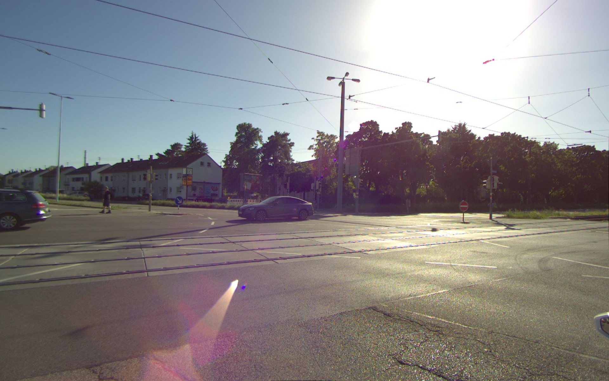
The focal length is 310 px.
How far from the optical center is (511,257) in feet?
24.5

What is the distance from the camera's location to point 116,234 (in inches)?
417

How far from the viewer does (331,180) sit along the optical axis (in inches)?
2134

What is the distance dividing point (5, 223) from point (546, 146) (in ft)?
244

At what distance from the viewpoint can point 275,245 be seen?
8715 mm

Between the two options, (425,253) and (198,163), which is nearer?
(425,253)

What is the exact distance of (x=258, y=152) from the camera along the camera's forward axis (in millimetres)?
70956

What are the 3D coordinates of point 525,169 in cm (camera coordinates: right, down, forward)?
(3507, -361, 5019)

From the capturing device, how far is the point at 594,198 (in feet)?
227

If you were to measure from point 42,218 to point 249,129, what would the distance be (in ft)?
220

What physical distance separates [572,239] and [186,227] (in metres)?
14.1

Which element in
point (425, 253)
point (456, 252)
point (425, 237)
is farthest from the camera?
point (425, 237)

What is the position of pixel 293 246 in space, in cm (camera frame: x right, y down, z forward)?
(-36, 142, 866)

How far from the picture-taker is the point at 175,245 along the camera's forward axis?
335 inches

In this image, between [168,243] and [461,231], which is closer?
[168,243]

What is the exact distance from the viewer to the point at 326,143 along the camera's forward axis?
56323 millimetres

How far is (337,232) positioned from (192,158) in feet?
184

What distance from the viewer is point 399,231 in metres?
12.3

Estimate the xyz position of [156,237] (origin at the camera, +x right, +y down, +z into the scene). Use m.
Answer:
(-4.84, 1.39, 10.03)

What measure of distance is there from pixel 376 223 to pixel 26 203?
48.6 ft

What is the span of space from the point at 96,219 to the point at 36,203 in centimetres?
304

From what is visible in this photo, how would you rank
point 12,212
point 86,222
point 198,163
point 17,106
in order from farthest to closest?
point 198,163 > point 17,106 > point 86,222 > point 12,212
